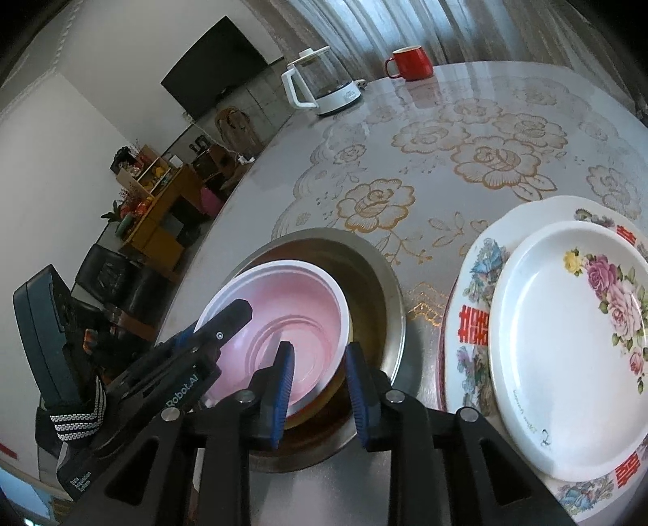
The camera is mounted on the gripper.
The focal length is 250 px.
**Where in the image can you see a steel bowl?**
(385, 291)

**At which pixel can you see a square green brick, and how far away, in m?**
not in frame

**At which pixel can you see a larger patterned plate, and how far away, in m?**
(470, 320), 0.111m

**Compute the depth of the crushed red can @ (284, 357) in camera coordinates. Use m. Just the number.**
not in frame

